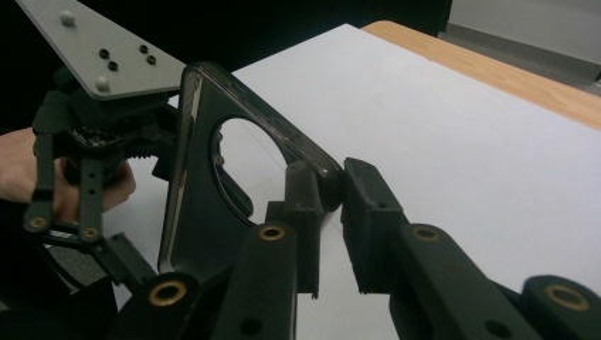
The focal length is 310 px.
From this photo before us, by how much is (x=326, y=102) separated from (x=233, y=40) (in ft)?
2.27

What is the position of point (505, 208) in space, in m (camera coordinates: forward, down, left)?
(0.286, 0.037, -0.192)

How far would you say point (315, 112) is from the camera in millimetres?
418

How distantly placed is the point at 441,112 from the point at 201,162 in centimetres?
33.7

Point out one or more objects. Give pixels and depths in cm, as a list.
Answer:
- phone case (192,213): 16.2 cm

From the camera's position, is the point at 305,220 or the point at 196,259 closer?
the point at 305,220

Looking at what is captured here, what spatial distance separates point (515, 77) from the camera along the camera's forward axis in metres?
0.45

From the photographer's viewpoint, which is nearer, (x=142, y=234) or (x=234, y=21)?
(x=142, y=234)

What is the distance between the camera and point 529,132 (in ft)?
1.13

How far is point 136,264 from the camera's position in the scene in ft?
0.57

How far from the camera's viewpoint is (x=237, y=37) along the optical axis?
996 millimetres

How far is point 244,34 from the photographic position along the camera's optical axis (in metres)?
1.01

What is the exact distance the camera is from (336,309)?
9.59 inches

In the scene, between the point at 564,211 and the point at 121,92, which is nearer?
the point at 121,92

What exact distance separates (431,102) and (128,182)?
361 millimetres

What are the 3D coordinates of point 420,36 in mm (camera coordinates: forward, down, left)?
(569, -248, -223)

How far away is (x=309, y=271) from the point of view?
3.04 inches

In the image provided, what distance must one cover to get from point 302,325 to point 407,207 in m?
0.15
